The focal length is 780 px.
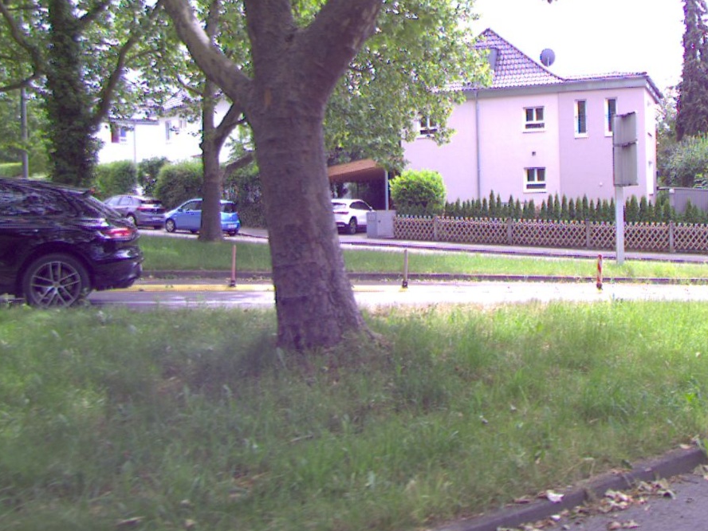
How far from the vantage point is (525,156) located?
1463 inches

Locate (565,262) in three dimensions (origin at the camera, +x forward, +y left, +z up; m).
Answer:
(18.37, -5.05, 0.06)

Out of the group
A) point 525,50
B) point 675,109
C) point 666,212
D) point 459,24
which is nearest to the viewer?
point 459,24

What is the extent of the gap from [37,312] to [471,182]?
31.9 meters

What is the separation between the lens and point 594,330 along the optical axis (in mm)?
7201

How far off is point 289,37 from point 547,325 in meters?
3.66

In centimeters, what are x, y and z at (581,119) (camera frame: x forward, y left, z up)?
(3593, -1081, 658)

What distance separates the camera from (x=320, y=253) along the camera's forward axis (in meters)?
6.22

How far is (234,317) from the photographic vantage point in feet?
26.5

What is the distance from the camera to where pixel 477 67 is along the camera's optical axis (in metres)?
20.8

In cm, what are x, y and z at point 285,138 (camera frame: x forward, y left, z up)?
(606, 52, 94)

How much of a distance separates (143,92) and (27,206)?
19620 mm

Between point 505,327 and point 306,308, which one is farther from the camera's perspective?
point 505,327

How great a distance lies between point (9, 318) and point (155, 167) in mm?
36569

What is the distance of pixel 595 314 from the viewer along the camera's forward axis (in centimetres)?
789

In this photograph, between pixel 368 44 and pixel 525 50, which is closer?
pixel 368 44

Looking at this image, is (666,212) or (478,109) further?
(478,109)

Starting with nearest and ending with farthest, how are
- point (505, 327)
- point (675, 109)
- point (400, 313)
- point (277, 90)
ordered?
point (277, 90), point (505, 327), point (400, 313), point (675, 109)

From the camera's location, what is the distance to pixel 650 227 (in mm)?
31191

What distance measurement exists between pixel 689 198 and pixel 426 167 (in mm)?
11361

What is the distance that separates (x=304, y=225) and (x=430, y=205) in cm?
2898

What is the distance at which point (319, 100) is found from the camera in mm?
6099

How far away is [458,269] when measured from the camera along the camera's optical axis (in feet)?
56.5
